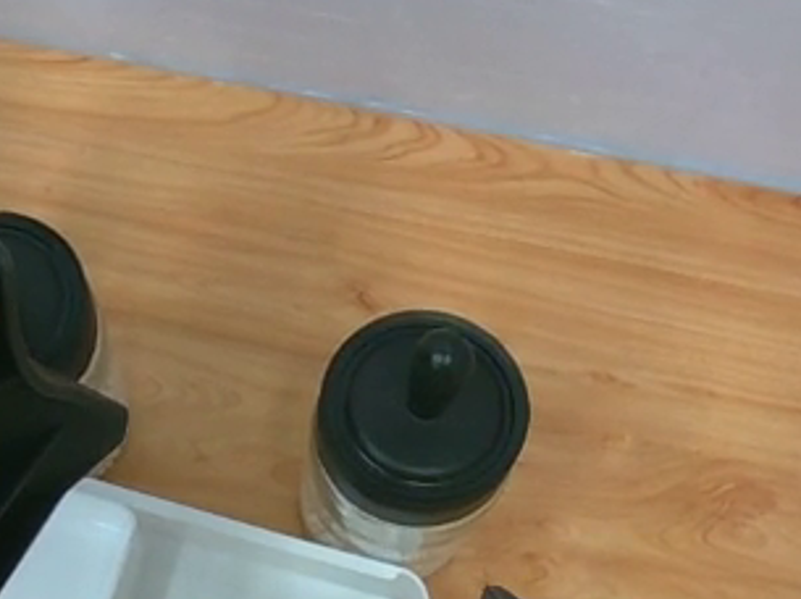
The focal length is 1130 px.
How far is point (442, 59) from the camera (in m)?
0.449
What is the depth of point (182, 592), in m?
0.424
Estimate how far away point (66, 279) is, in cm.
34.4
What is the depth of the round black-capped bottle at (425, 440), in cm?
33.0
